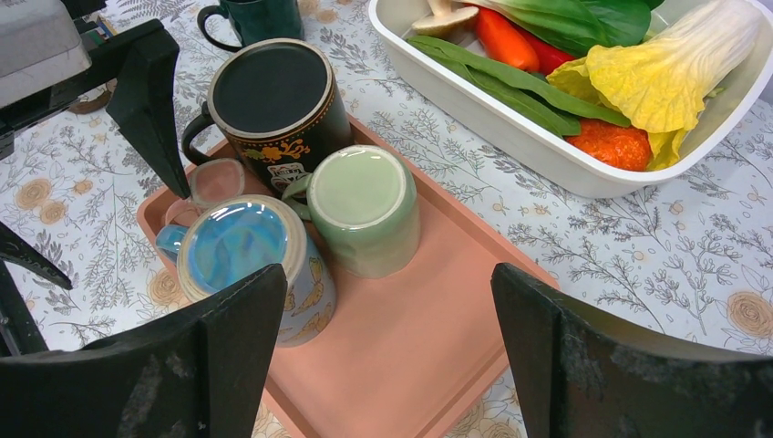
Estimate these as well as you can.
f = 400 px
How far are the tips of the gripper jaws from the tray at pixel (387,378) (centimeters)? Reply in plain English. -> The tray at pixel (387,378) is located 19.8 cm from the end effector's fingertips.
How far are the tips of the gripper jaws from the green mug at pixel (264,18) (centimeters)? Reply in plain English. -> The green mug at pixel (264,18) is located 41.9 cm from the end effector's fingertips.
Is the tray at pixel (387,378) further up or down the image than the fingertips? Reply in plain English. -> In the image, the tray at pixel (387,378) appears further down.
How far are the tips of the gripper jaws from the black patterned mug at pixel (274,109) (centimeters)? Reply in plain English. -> The black patterned mug at pixel (274,109) is located 20.4 cm from the end effector's fingertips.
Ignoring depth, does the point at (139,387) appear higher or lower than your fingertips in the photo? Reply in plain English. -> In the photo, the point at (139,387) appears lower than the fingertips.
